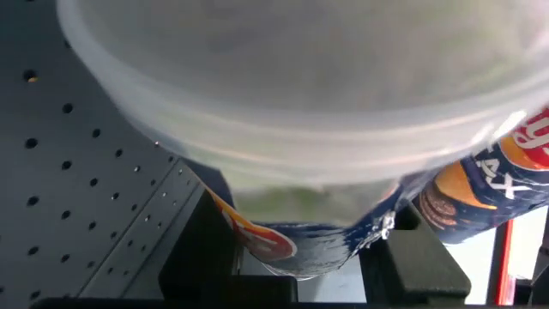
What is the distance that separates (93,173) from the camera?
0.18 metres

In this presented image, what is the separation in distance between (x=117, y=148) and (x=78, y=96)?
0.04m

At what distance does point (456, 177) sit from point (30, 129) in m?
0.26

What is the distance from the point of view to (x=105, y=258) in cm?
22.0

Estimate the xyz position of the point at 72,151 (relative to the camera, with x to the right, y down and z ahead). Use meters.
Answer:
(-0.118, -0.003, 0.165)

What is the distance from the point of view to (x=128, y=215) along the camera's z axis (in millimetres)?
224

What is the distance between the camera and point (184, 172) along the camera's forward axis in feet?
0.89

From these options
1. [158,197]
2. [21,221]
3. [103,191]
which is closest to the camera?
[21,221]

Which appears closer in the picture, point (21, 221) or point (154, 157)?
point (21, 221)

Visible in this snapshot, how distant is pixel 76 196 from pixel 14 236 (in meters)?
0.04

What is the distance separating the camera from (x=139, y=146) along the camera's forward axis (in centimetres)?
20.9

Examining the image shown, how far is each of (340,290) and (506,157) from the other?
0.16 m

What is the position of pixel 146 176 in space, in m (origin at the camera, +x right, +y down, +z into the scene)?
(-0.102, 0.015, 0.226)

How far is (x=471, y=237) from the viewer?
0.800 feet

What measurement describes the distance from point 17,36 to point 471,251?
1.148 feet

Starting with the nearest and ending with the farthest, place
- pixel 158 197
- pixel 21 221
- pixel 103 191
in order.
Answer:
1. pixel 21 221
2. pixel 103 191
3. pixel 158 197

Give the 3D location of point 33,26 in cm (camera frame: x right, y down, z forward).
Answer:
(-11.0, -5.9, 12.8)

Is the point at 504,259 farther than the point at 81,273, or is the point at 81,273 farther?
the point at 504,259

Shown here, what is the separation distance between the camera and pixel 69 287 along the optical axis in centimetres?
19.9

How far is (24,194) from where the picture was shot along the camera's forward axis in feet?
0.49

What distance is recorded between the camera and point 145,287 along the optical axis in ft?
0.87

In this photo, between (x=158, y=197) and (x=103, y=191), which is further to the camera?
(x=158, y=197)

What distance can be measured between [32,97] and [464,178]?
0.26 metres
